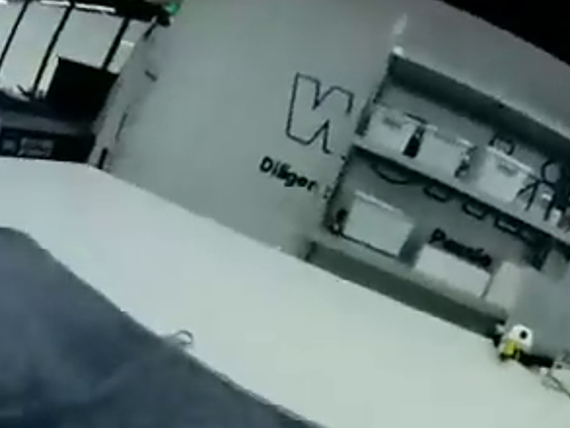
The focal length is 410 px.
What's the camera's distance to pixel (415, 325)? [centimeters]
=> 91.0
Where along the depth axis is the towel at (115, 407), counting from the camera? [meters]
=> 0.302
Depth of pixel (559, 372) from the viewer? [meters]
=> 0.852
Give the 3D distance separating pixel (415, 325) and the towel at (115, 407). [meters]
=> 0.767
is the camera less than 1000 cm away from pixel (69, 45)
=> Yes
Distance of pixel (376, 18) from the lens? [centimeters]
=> 276.9
